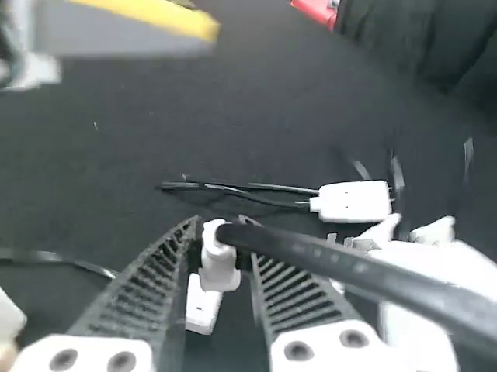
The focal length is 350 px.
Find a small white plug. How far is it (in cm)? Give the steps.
Location: (217, 263)
Edge pixels: (200, 259), (236, 253)
Size in pixels = sqrt((236 - 200)^2 + (259 - 253)^2) = 36 px
True size ≈ 1.2 cm
Distance from the camera = focal length * true size / size in pixels = 350 * 1.2 / 36 = 11.7 cm
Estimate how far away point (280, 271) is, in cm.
9.9
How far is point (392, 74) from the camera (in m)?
0.461
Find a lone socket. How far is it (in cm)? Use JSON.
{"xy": [203, 308], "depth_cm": 21.9}
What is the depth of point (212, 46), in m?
0.472
